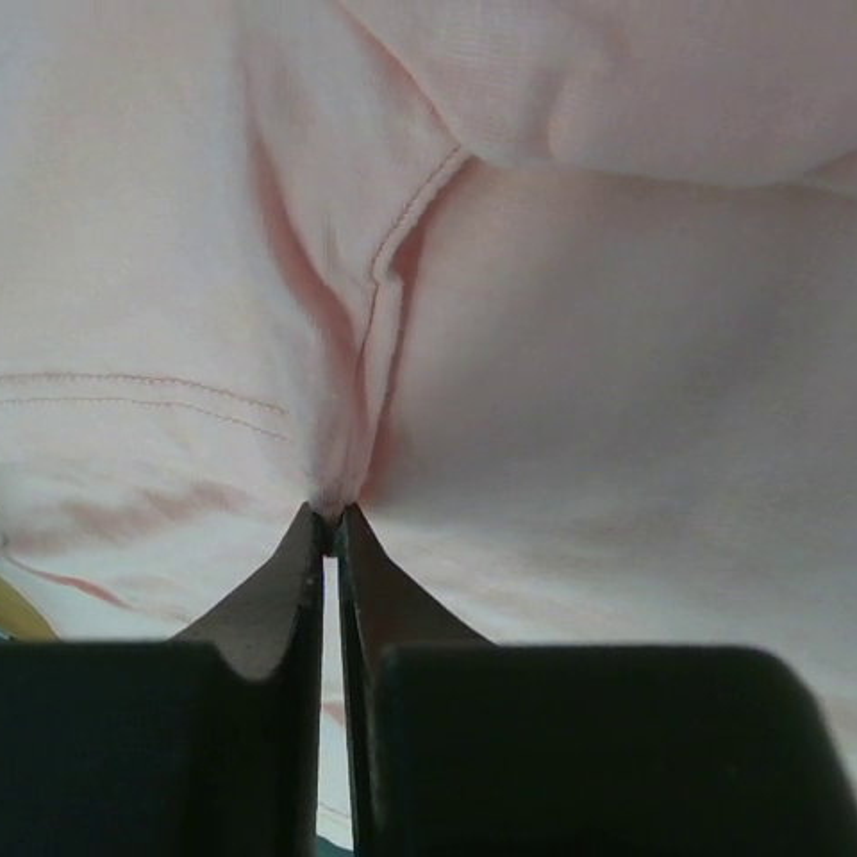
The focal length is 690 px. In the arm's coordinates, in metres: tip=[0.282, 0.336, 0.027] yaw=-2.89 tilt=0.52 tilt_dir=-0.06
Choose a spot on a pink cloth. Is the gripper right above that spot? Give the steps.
Pink cloth: at (547, 277)
Where the gripper would land: (351, 495)
Offset right in the image ≈ 0.031 m
Offset up in the image ≈ 0.062 m
Image right, in the arm's axes = (cos(yaw), sin(yaw)) = (cos(-2.89), sin(-2.89)) = (-0.969, -0.249)
Image up, in the arm's axes = (-sin(yaw), cos(yaw)) = (0.249, -0.969)
Move = offset right · image right + offset up · image up = 0.031 · (-0.969, -0.249) + 0.062 · (0.249, -0.969) = (-0.015, -0.068) m
New position = tip + move = (0.282, 0.336) + (-0.015, -0.068) = (0.267, 0.268) m
Distance to move = √((-0.015)² + (-0.068)²) = 0.070 m
Lined up (within 0.02 m)? 0.070 ≥ 0.02, so no
